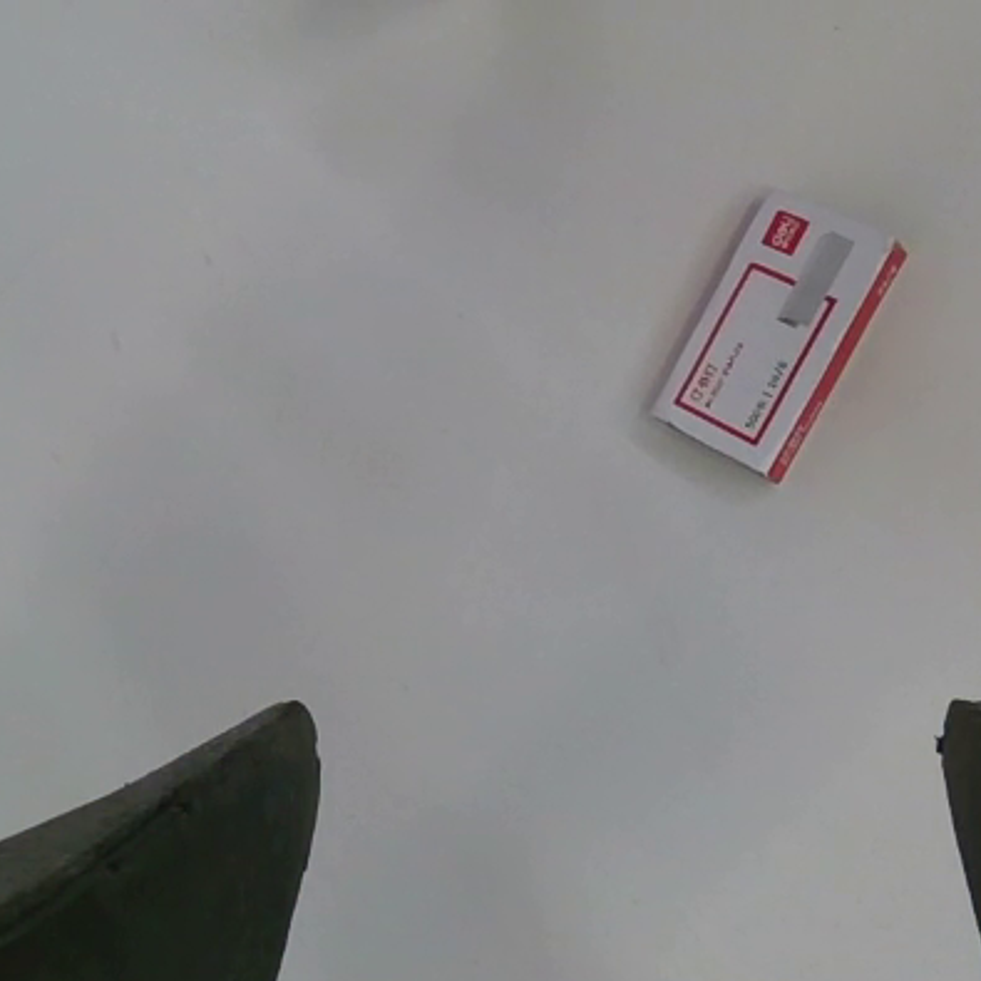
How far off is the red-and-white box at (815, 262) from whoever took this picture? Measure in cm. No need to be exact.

28 cm.

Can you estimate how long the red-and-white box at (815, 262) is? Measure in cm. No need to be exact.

7 cm.

